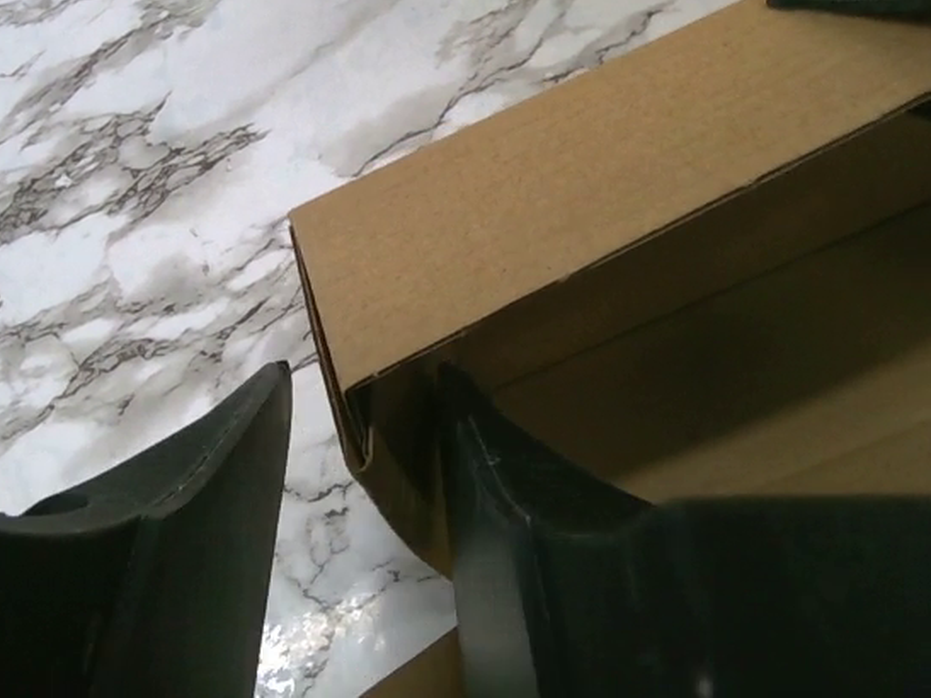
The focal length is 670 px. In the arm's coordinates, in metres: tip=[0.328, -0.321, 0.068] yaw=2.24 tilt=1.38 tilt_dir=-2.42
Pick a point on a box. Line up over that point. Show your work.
Box: pixel (732, 160)
Going straight down, the gripper lands at: (411, 442)
Offset right in the image ~ 0.069 m
Offset up in the image ~ 0.005 m
Image right, in the arm's axes = (cos(yaw), sin(yaw)) = (cos(2.24), sin(2.24)) = (-0.620, 0.784)
Image up, in the arm's axes = (-sin(yaw), cos(yaw)) = (-0.784, -0.620)
Move = offset right * image right + offset up * image up = 0.069 * (-0.620, 0.784) + 0.005 * (-0.784, -0.620) = (-0.047, 0.051) m
Target = tip + move = (0.328, -0.321) + (-0.047, 0.051) = (0.281, -0.270) m
Distance to move = sqrt((-0.047)**2 + 0.051**2) = 0.069 m
Lined up to begin with (within 0.02 m)? 0.069 >= 0.02, so no
